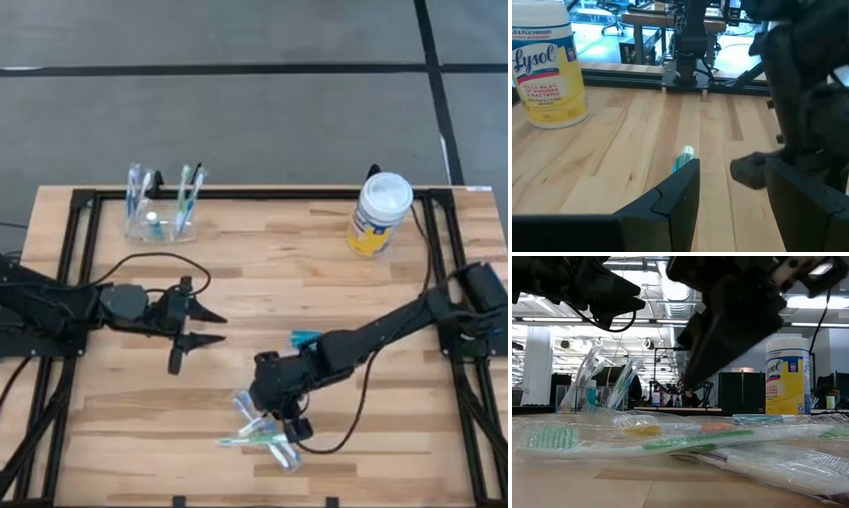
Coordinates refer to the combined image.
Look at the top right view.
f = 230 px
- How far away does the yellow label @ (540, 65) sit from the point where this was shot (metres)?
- approx. 0.363 metres
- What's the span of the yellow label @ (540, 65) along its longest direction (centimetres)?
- approx. 16.3 centimetres
